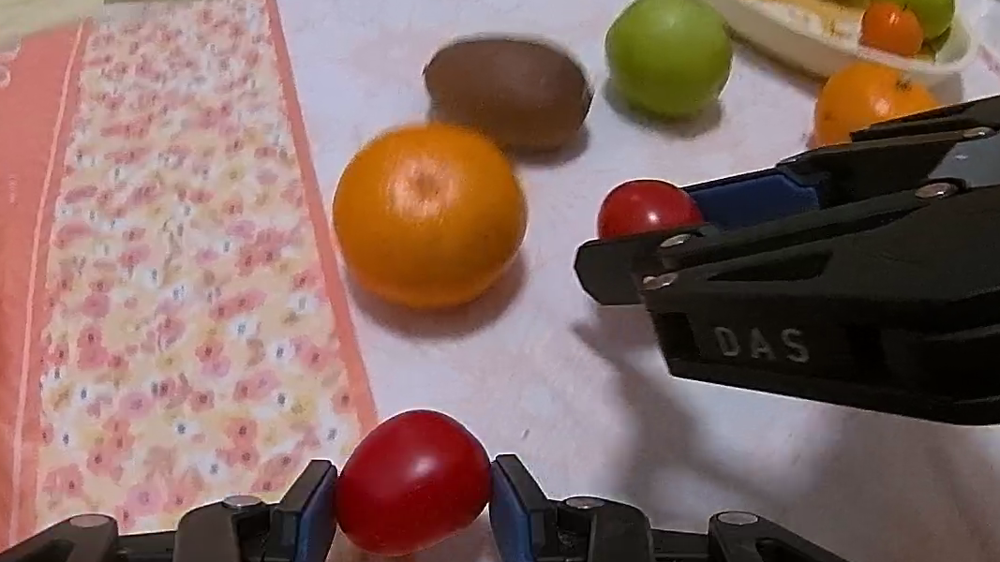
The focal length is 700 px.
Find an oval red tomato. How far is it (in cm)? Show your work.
Location: (415, 480)
Edges: (378, 426), (440, 540)
Size in the image = √((440 − 378)² + (540 − 426)²) = 130 px
Real size ≈ 2.8 cm
Distance from the camera = focal length × real size / size in the image = 700 × 2.8 / 130 = 15.1 cm
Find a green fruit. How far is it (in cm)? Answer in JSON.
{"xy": [670, 54], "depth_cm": 24.7}
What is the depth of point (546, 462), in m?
0.189
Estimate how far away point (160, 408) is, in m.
0.201
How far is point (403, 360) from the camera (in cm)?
21.1
